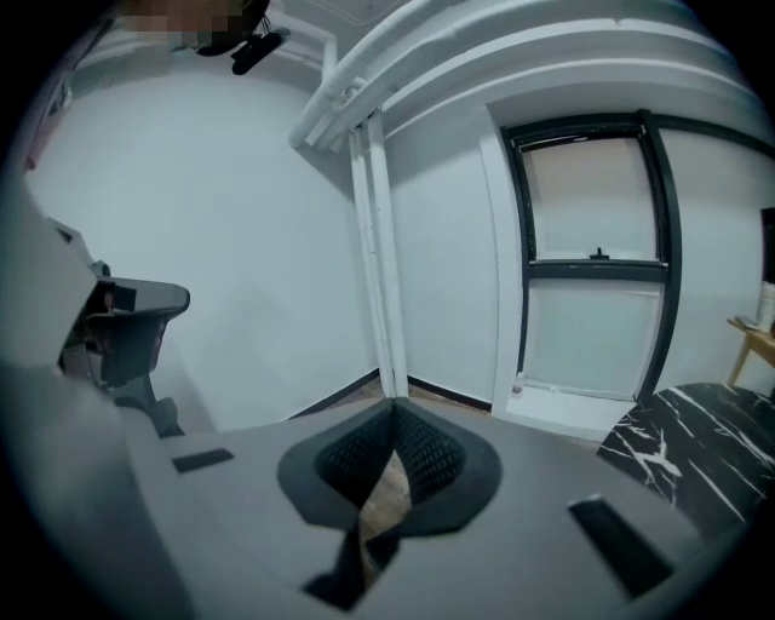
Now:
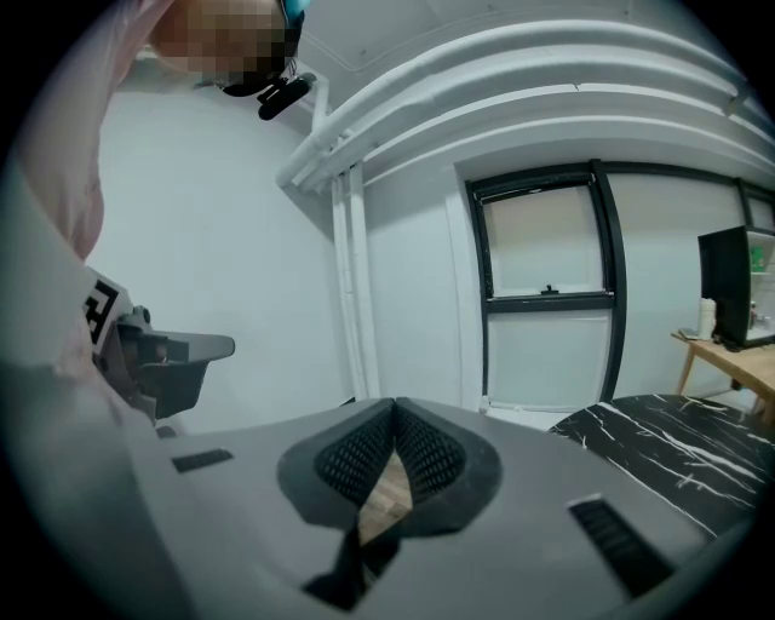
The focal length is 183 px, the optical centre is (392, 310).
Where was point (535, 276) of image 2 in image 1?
[583, 238]
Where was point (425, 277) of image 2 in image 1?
[458, 234]
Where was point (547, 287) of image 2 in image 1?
[597, 251]
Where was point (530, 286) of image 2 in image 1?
[578, 248]
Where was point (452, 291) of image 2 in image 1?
[490, 248]
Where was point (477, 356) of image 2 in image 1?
[517, 326]
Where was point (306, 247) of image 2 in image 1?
[326, 209]
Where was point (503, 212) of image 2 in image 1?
[545, 162]
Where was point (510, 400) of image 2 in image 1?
[547, 379]
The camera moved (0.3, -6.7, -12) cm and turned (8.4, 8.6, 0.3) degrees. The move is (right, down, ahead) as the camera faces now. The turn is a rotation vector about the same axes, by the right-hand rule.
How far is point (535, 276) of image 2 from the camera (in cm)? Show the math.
In image 1: (583, 238)
Lens distortion: too large to triangulate
Depth by eye ≈ 103.1 cm
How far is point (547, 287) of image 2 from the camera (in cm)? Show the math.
In image 1: (597, 251)
Lens distortion: too large to triangulate
Depth by eye ≈ 98.2 cm
